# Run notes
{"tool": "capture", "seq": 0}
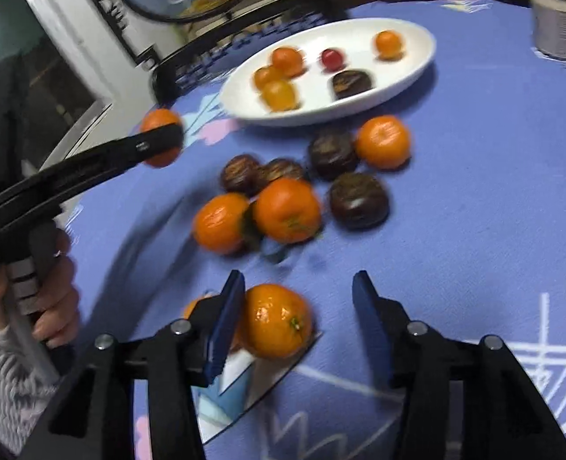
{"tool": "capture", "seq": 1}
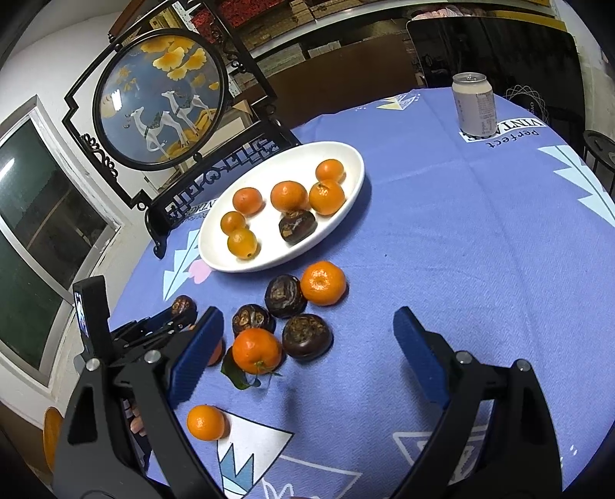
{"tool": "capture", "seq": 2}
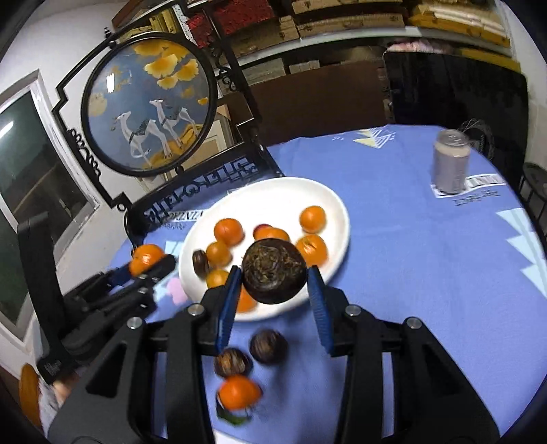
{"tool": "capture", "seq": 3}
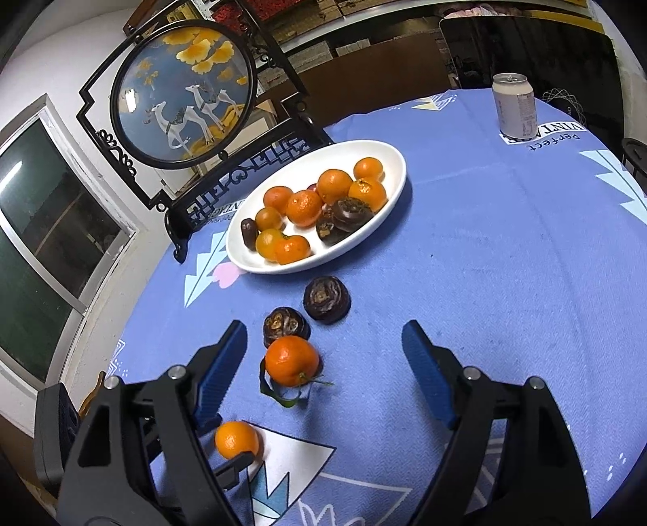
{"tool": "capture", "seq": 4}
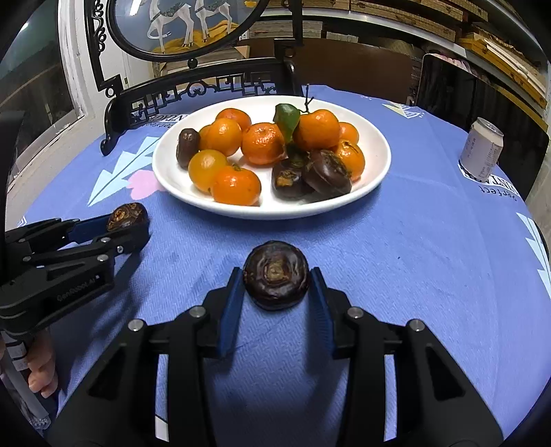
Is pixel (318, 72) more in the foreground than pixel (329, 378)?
No.
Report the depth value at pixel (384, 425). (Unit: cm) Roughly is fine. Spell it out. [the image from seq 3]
Thirteen centimetres.
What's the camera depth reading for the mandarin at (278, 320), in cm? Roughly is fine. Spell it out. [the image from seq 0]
Twelve centimetres.
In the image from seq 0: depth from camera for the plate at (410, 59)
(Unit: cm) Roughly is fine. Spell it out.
Twenty-two centimetres.
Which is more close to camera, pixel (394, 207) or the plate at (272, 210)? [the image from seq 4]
The plate at (272, 210).
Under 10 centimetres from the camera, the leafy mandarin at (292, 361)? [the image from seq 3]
No.
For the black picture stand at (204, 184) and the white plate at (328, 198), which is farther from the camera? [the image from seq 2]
The black picture stand.
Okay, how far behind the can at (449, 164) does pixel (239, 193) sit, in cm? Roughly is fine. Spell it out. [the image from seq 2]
Seventeen centimetres.
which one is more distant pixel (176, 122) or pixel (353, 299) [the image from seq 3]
Pixel (176, 122).
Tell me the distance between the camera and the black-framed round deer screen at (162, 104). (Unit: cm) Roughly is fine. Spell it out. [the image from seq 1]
Thirty-four centimetres.
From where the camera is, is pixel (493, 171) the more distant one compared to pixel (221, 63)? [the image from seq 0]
No.
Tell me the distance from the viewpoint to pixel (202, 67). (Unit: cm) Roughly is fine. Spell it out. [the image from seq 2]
Thirty centimetres.
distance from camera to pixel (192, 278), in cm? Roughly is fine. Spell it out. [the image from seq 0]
Twenty centimetres.
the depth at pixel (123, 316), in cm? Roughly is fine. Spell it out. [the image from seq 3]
Ninety-five centimetres.
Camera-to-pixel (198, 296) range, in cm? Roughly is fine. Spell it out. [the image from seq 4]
Thirteen centimetres.
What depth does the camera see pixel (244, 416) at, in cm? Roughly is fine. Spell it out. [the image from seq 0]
Thirteen centimetres.
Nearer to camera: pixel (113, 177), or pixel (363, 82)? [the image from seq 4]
Pixel (113, 177).
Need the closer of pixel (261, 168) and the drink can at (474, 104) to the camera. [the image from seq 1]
The drink can at (474, 104).
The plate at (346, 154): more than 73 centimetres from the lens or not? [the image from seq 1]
No.
